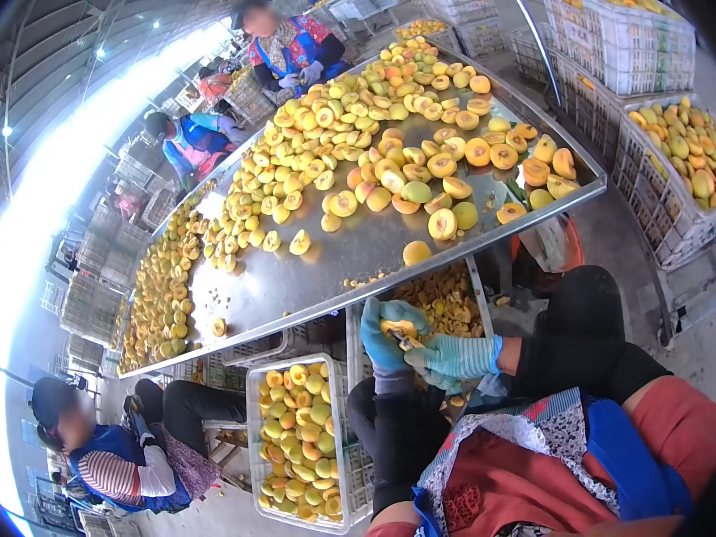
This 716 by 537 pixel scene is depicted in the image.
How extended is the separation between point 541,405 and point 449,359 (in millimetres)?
145

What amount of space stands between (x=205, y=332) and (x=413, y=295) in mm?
692

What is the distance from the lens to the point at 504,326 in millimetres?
746

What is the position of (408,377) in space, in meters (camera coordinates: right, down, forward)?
(0.077, 0.165, 0.392)

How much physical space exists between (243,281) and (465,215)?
650 millimetres

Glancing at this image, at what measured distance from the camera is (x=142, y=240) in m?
1.873

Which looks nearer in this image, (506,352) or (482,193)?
(506,352)

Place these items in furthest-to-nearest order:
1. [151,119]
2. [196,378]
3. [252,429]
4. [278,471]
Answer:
[151,119], [196,378], [252,429], [278,471]

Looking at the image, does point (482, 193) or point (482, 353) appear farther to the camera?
point (482, 193)

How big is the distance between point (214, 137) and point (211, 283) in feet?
4.082

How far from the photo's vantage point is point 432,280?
2.618 feet

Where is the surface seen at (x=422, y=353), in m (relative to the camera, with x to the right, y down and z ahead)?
(0.089, 0.117, 0.359)

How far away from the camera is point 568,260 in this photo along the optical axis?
58.1 centimetres

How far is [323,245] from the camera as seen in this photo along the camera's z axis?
2.309ft

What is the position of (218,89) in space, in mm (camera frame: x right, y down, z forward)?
(-1817, -2354, 2722)

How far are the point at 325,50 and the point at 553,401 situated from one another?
1.627m

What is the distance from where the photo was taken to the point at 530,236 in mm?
666

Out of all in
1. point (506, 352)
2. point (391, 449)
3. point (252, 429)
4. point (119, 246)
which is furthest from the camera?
point (119, 246)

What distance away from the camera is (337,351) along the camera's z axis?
3.374 feet

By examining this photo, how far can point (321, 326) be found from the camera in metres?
1.001

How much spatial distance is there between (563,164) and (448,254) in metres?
0.298

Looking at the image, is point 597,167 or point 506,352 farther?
point 597,167

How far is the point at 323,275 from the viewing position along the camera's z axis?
0.641 meters
